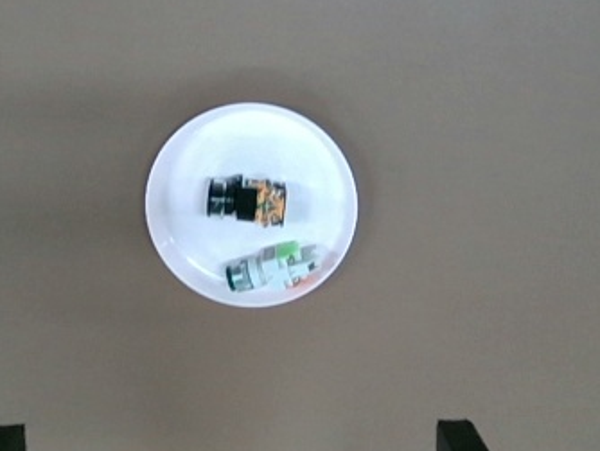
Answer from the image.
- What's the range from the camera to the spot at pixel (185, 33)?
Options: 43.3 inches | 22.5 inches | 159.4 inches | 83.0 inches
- 22.5 inches
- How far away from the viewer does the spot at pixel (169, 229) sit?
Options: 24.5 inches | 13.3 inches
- 24.5 inches
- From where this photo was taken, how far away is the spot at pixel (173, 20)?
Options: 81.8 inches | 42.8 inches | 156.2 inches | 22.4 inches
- 22.4 inches
